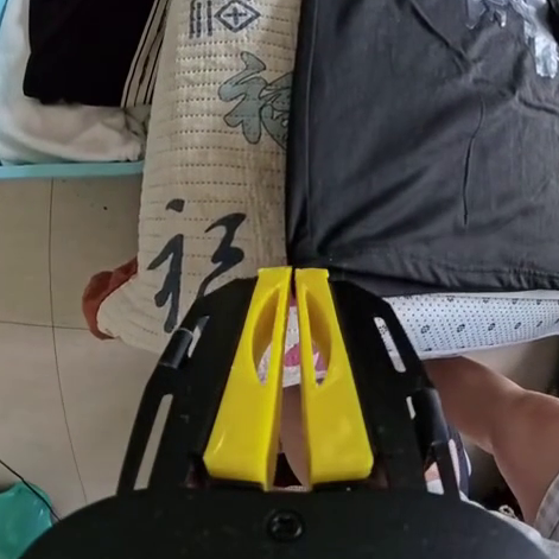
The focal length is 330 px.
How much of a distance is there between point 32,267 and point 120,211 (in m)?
0.242

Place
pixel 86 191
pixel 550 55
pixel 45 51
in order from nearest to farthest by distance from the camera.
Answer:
pixel 550 55, pixel 45 51, pixel 86 191

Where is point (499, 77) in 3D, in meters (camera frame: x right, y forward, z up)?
(0.226, 0.257, 0.206)

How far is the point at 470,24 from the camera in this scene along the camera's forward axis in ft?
0.779

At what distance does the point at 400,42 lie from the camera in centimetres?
22.5

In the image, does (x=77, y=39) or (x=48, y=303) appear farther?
(x=48, y=303)

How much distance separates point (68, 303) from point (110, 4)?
0.590 metres

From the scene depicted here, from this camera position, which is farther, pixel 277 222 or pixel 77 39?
pixel 77 39

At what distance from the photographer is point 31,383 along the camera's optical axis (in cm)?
66.4

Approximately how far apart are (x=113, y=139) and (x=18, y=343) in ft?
1.859

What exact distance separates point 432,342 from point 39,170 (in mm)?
518

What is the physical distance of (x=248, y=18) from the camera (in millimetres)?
220

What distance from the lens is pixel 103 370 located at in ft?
2.326

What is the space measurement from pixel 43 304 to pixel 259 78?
69.3 cm

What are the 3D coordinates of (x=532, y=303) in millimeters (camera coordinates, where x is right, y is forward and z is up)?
(296, 322, -31)

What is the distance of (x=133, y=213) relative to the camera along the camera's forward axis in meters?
0.664

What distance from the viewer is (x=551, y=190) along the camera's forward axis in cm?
28.6

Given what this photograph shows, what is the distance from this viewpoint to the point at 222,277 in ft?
0.782

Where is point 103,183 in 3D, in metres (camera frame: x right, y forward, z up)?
(-0.374, 0.631, 0.199)

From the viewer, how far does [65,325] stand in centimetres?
66.4

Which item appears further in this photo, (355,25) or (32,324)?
(32,324)

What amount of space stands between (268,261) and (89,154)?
0.332 metres

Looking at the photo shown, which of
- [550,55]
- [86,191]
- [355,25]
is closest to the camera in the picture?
[355,25]
